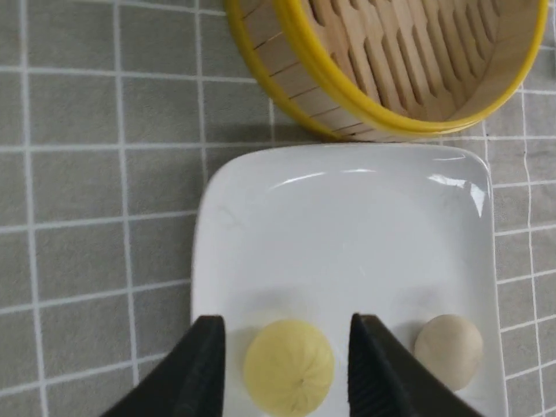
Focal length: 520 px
camera to the spot at pixel 280,366 distance pls
Measure in cm. Roughly is fine. Don't use digits.
=> twenty-nine centimetres
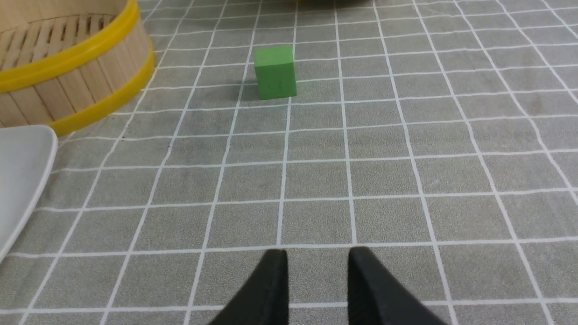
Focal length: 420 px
camera to the spot at pixel 187,131 distance pls
Measure in cm. Roughly is fine. Don't use digits.
=> thirty-seven centimetres
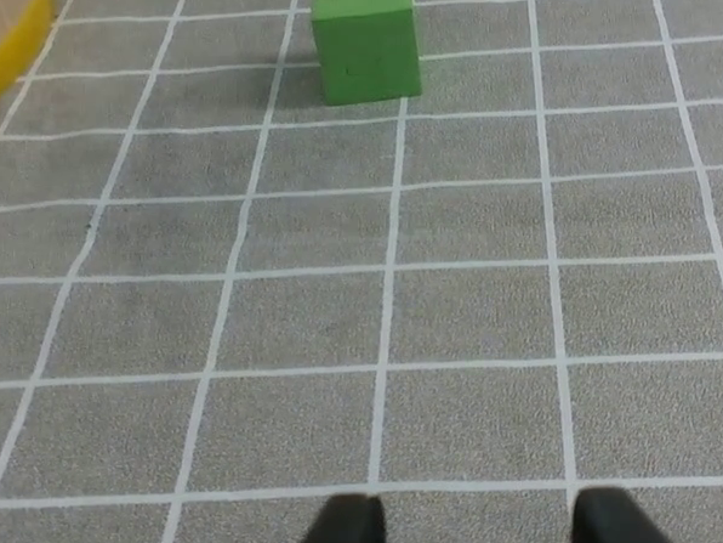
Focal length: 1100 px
camera to the spot at pixel 256,454 distance pls
Measure in cm. Roughly is fine. Don't use digits.
=> twenty-eight centimetres
